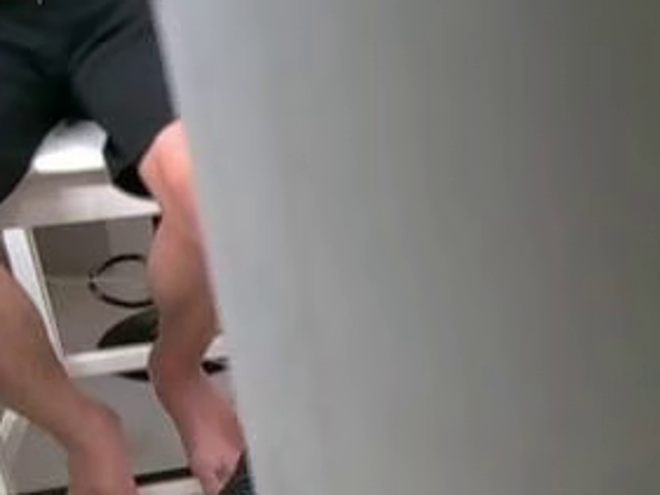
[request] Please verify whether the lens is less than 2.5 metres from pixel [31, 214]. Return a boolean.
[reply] true
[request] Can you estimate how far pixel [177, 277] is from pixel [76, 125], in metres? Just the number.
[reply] 0.224
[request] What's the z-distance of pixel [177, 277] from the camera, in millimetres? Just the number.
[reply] 1039
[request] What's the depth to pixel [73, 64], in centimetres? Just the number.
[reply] 108.4
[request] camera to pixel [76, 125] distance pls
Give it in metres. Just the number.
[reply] 1.122
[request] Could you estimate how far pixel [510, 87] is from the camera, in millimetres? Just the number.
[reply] 45
